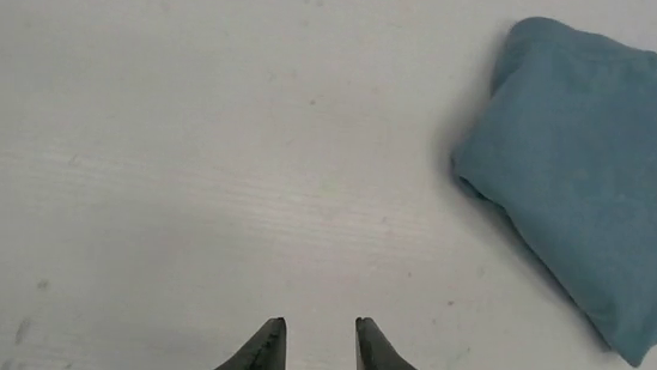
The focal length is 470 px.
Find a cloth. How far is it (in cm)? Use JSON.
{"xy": [594, 146], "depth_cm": 28.5}
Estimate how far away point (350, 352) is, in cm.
26.4
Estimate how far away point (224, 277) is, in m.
0.243
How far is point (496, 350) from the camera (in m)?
0.295
